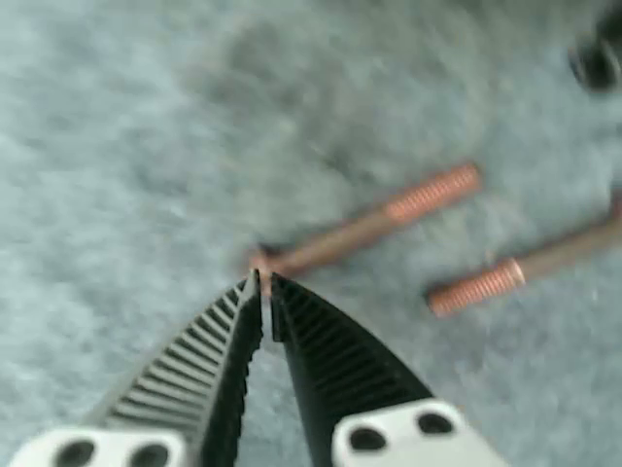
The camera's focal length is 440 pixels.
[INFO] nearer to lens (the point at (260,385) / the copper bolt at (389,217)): copper bolt at (389,217)
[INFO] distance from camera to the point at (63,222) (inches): 5
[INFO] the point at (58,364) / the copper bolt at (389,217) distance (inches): 5
